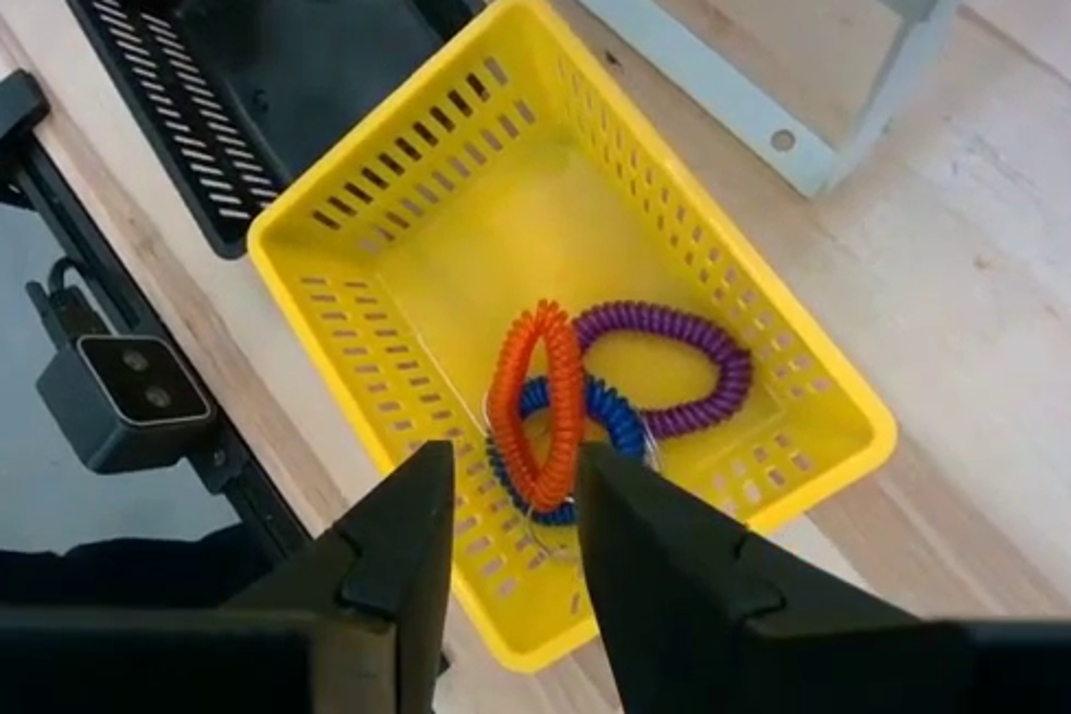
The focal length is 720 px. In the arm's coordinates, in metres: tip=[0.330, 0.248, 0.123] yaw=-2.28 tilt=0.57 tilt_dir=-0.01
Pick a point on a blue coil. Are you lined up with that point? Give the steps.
Blue coil: at (614, 417)
Spot straight below the gripper: (635, 429)
Offset right in the image ≈ -0.004 m
Offset up in the image ≈ 0.005 m
Image right, in the arm's axes = (cos(yaw), sin(yaw)) = (cos(-2.28), sin(-2.28)) = (-0.651, -0.759)
Image up, in the arm's axes = (-sin(yaw), cos(yaw)) = (0.759, -0.651)
Move = offset right × image right + offset up × image up = -0.004 × (-0.651, -0.759) + 0.005 × (0.759, -0.651) = (0.006, 0.000) m
Target = tip + move = (0.330, 0.248) + (0.006, 0.000) = (0.336, 0.248) m
Distance to move = √(0.006² + 0.000²) = 0.006 m
Lined up (within 0.02 m)? 0.006 < 0.02, so yes
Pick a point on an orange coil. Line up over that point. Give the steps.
Orange coil: at (542, 482)
Spot straight below the gripper: (635, 429)
Offset right in the image ≈ -0.025 m
Offset up in the image ≈ -0.017 m
Image right, in the arm's axes = (cos(yaw), sin(yaw)) = (cos(-2.28), sin(-2.28)) = (-0.651, -0.759)
Image up, in the arm's axes = (-sin(yaw), cos(yaw)) = (0.759, -0.651)
Move = offset right × image right + offset up × image up = -0.025 × (-0.651, -0.759) + (-0.017) × (0.759, -0.651) = (0.003, 0.030) m
Target = tip + move = (0.330, 0.248) + (0.003, 0.030) = (0.333, 0.278) m
Distance to move = √(0.003² + 0.030²) = 0.030 m
Lined up to begin with (within 0.02 m)? 0.030 ≥ 0.02, so no
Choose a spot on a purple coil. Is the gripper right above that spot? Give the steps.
Purple coil: at (645, 318)
Spot straight below the gripper: (635, 429)
Offset right in the image ≈ 0.004 m
Offset up in the image ≈ 0.035 m
Image right, in the arm's axes = (cos(yaw), sin(yaw)) = (cos(-2.28), sin(-2.28)) = (-0.651, -0.759)
Image up, in the arm's axes = (-sin(yaw), cos(yaw)) = (0.759, -0.651)
Move = offset right × image right + offset up × image up = 0.004 × (-0.651, -0.759) + 0.035 × (0.759, -0.651) = (0.024, -0.026) m
Target = tip + move = (0.330, 0.248) + (0.024, -0.026) = (0.354, 0.222) m
Distance to move = √(0.024² + (-0.026)²) = 0.035 m
Lined up (within 0.02 m)? 0.035 ≥ 0.02, so no
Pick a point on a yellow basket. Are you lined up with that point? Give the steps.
Yellow basket: at (502, 193)
Spot straight below the gripper: (635, 429)
Offset right in the image ≈ -0.044 m
Offset up in the image ≈ 0.082 m
Image right, in the arm's axes = (cos(yaw), sin(yaw)) = (cos(-2.28), sin(-2.28)) = (-0.651, -0.759)
Image up, in the arm's axes = (-sin(yaw), cos(yaw)) = (0.759, -0.651)
Move = offset right × image right + offset up × image up = -0.044 × (-0.651, -0.759) + 0.082 × (0.759, -0.651) = (0.091, -0.020) m
Target = tip + move = (0.330, 0.248) + (0.091, -0.020) = (0.421, 0.228) m
Distance to move = √(0.091² + (-0.020)²) = 0.093 m
Lined up (within 0.02 m)? 0.093 ≥ 0.02, so no
